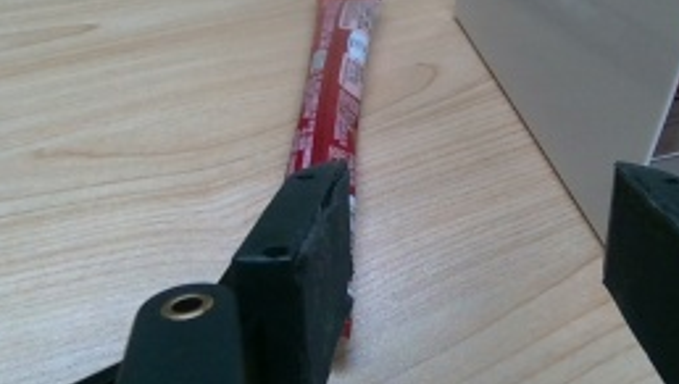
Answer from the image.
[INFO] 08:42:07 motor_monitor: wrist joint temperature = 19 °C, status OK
Input: I want to know how far the point seen at (596, 3) is from the camera.
Output: From the lens, the point seen at (596, 3) is about 15.1 cm away.
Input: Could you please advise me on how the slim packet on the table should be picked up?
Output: Grip it gently around its middle, across its narrow width, so that the wrapper isn't crushed or torn.
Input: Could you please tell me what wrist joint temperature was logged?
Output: 19 °C
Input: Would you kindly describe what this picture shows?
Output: A slim red packet with pale printing lies on a light wood-grain surface, partly hidden behind one of two black gripper fingers, with a plain greyish-white panel standing at the upper right.
Input: Please report how much more distance separates the camera from pixel (411, 130) than from pixel (417, 288).
Output: In this image, pixel (411, 130) is behind pixel (417, 288) by roughly 3.5 cm.
